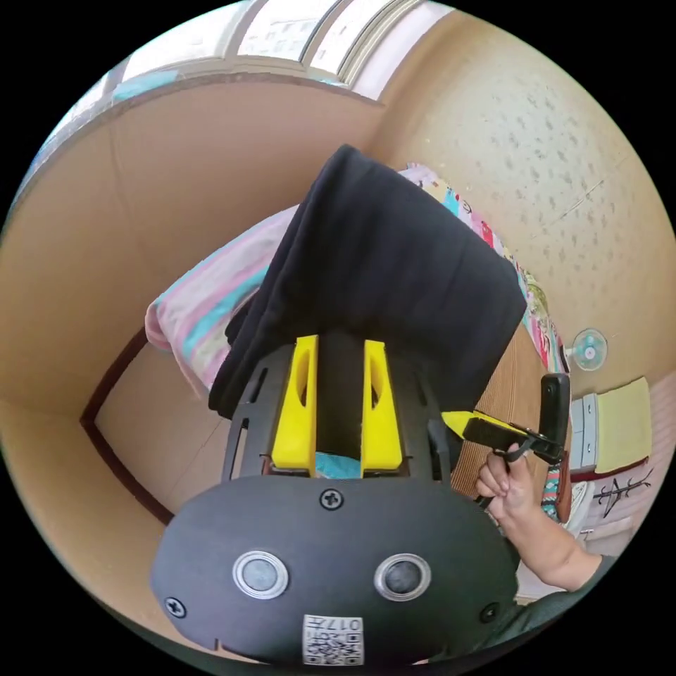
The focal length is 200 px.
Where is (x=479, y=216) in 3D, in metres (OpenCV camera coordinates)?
(1.072, -0.996, 1.122)

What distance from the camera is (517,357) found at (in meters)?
0.647

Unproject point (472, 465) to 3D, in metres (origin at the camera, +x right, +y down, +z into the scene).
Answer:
(0.331, 0.303, 0.382)

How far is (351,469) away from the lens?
25.6 centimetres

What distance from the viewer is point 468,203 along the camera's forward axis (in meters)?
1.118

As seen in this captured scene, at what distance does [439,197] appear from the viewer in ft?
2.831

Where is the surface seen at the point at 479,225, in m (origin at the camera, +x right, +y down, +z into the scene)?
(0.963, -0.827, 1.026)

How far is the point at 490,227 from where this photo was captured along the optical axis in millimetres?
1150

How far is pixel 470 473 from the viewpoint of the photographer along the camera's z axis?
0.373 metres

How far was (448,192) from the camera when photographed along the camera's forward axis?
996 mm

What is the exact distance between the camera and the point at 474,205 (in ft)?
3.622

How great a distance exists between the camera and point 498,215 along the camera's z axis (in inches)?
41.25
